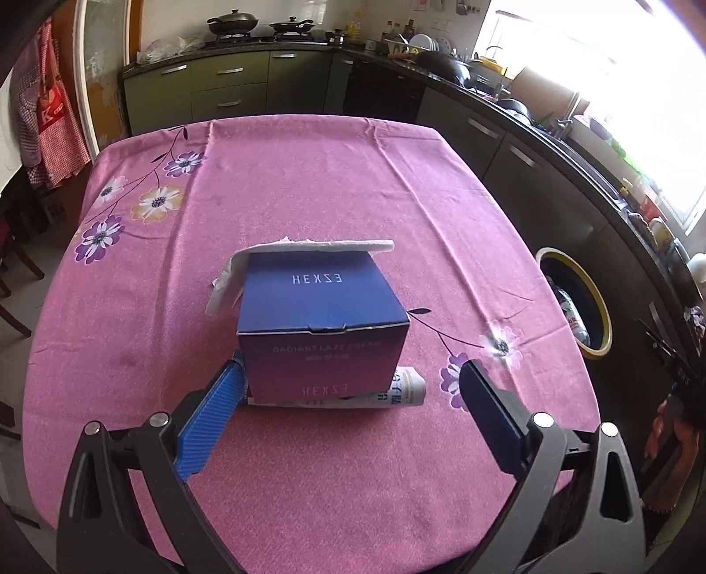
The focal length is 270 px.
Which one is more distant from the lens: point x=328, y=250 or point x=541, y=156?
Point x=541, y=156, it's more distant.
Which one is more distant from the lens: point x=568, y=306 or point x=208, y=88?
Point x=208, y=88, it's more distant.
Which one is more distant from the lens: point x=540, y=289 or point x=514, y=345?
Point x=540, y=289, it's more distant.
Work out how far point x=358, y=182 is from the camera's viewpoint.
It's roughly 313 mm from the lens.
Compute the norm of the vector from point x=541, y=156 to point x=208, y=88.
That's roughly 1616 mm.
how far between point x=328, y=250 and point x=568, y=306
~451 mm
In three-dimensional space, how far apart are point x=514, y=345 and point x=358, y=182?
Best guess: 251 mm.
